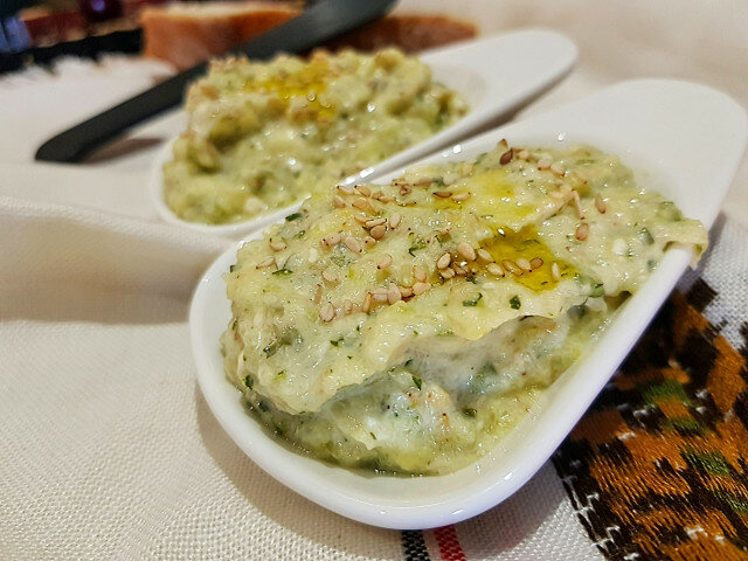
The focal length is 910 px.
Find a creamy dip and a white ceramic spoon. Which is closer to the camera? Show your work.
Creamy dip: pixel (438, 303), depth ≈ 12.6 cm
White ceramic spoon: pixel (455, 68), depth ≈ 22.6 cm
Comparison: 12.6 < 22.6
Answer: creamy dip
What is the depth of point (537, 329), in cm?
13.0
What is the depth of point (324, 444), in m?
0.125
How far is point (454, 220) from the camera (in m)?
0.136
